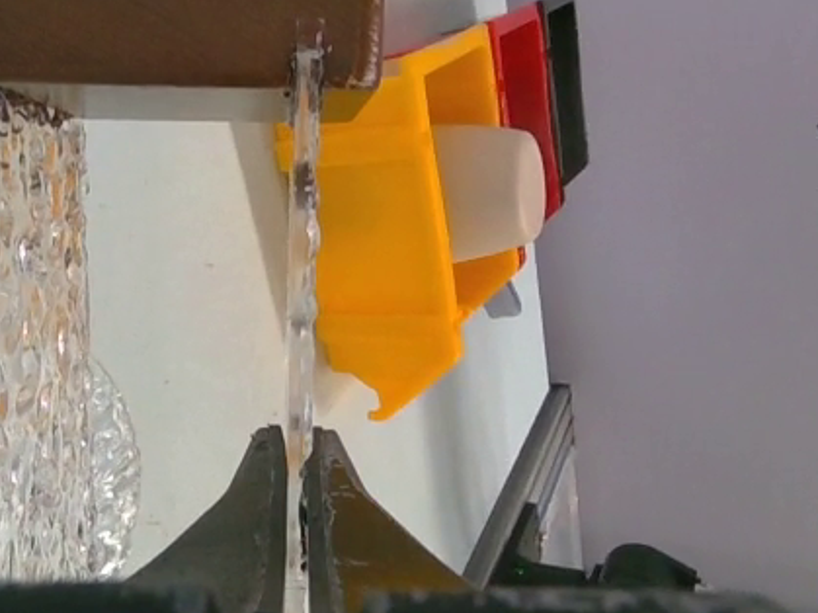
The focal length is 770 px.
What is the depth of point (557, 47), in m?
0.603
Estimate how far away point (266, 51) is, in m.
0.116
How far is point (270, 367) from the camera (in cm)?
36.0
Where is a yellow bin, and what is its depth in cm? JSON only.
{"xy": [399, 301], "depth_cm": 36.8}
